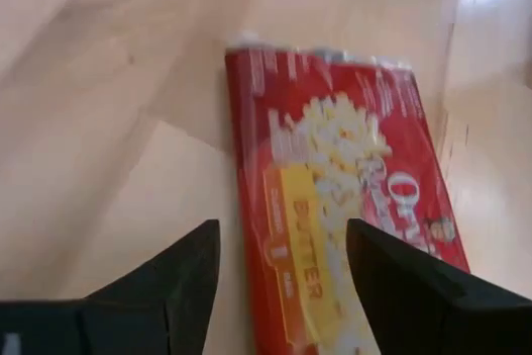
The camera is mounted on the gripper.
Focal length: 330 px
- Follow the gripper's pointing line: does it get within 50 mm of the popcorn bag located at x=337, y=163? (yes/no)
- Yes.
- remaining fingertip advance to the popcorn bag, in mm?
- Roughly 27 mm.
